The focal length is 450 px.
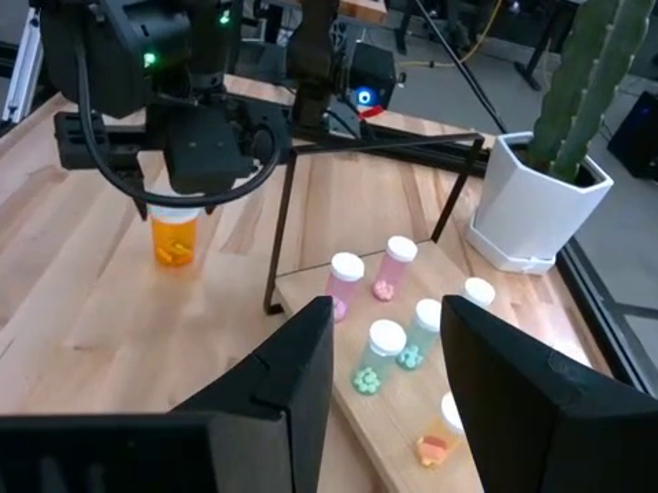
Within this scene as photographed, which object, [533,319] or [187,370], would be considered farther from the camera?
[533,319]

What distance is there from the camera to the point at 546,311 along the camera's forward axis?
1.698 feet

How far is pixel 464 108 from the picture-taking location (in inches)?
127.69

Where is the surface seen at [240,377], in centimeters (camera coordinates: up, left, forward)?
(-1.9, 1.3, 6.7)

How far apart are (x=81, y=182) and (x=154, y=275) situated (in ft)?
0.555

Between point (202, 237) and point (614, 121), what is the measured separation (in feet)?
13.329

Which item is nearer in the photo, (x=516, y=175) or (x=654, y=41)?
(x=516, y=175)

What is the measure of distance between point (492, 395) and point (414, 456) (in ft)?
0.853

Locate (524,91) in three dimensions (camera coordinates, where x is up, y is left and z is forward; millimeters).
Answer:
(1373, -1727, 3804)

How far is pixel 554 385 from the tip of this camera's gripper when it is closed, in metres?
0.048

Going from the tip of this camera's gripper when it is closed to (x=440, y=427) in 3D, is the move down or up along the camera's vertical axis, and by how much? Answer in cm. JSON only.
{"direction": "down", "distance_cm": 11.5}

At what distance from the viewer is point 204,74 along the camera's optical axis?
322 millimetres

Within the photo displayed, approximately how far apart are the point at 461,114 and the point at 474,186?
105.48 inches

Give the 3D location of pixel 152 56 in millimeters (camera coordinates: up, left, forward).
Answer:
(106, 98, 251)

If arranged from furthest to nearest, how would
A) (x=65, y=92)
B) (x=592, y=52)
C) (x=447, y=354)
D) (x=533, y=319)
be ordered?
(x=533, y=319) > (x=592, y=52) > (x=65, y=92) > (x=447, y=354)

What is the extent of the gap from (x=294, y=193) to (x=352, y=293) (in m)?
0.258

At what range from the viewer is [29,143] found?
0.552 m

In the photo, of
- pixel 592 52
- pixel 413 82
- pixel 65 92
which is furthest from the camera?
pixel 413 82

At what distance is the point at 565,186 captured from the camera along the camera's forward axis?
1.535 ft

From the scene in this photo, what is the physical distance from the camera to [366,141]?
70.2 centimetres

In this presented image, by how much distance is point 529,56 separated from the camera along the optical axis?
4.145m

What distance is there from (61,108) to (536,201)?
2.067ft

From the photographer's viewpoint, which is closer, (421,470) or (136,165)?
(421,470)

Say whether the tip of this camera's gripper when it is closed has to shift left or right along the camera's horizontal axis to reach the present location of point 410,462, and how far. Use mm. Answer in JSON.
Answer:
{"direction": "right", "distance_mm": 40}

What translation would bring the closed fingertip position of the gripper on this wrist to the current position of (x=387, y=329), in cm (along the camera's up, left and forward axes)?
(-3.9, -2.4, 19.7)

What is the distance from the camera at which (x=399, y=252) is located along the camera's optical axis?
37.5 cm

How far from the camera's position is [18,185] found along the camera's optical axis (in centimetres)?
49.1
